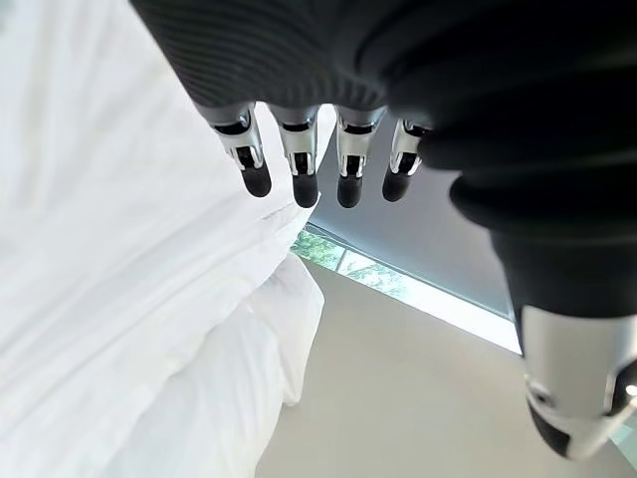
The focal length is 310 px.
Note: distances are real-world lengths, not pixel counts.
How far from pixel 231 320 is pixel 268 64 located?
0.644 metres

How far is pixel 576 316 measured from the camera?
0.217 ft

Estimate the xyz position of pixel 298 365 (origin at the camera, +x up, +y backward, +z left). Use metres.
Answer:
(-0.281, -0.802, 0.070)

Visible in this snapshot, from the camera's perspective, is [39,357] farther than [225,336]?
No

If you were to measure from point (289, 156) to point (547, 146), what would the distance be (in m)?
0.120

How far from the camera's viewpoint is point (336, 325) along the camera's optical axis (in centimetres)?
107.9

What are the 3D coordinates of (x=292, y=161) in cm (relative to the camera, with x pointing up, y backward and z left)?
(4.8, -15.6, 1.7)

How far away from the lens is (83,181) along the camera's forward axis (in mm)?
225

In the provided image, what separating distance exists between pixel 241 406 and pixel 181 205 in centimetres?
40.3

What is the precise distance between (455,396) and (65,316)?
1100mm

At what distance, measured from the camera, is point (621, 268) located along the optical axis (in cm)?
5.6

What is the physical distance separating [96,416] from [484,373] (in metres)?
1.262

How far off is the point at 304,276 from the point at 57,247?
0.751 metres

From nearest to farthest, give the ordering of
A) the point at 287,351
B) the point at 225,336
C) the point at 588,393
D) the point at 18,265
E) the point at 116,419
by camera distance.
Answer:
the point at 588,393 → the point at 18,265 → the point at 116,419 → the point at 225,336 → the point at 287,351

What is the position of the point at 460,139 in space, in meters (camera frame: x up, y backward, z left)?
(0.022, -0.059, -0.026)

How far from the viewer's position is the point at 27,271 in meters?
0.211

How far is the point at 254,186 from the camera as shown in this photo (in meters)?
0.164

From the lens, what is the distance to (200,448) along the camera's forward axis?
467 millimetres

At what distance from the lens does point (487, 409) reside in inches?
41.64

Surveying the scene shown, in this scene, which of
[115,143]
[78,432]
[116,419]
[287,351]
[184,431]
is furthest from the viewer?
[287,351]

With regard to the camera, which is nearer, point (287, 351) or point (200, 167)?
point (200, 167)

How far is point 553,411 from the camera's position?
0.088 m

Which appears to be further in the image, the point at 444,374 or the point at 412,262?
the point at 412,262
